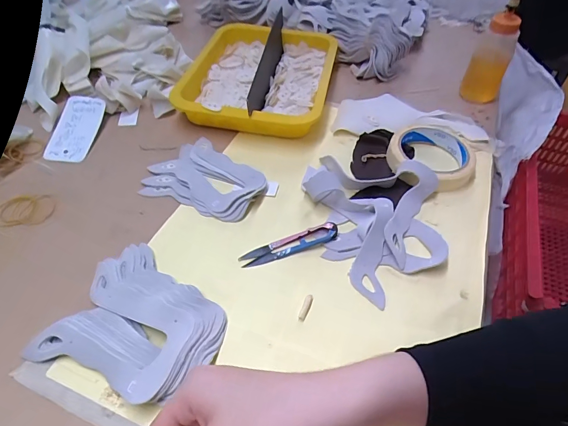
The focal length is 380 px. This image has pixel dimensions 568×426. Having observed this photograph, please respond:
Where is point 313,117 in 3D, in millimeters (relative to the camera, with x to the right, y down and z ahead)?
(36, -118, 467)

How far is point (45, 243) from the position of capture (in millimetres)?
374

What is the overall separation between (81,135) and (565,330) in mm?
535

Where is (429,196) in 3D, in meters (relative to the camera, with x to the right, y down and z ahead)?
(0.161, -0.019, 0.416)

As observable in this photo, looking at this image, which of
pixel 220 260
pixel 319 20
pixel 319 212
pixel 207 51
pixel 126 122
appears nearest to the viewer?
pixel 220 260

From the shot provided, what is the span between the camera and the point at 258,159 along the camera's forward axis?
45.9cm

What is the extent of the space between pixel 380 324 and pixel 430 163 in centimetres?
24.6

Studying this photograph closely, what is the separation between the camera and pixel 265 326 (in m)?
0.323

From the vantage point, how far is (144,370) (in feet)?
0.922

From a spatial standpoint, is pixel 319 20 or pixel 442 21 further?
pixel 442 21

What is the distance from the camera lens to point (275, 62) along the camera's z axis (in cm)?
58.7

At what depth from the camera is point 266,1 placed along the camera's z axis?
67.1cm

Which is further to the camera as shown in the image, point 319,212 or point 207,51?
point 207,51

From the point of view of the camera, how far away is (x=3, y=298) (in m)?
0.342

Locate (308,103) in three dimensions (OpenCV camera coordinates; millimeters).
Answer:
(33, -148, 509)

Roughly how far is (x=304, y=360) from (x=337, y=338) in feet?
0.111

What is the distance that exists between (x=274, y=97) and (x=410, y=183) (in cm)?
22.2

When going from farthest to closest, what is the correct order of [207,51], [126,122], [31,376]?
1. [207,51]
2. [126,122]
3. [31,376]

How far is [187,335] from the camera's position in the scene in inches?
11.76

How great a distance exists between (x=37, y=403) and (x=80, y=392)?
30 mm

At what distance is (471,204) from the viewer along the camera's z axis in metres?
0.416

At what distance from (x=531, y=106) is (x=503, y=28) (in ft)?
1.194

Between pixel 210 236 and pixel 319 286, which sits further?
pixel 210 236
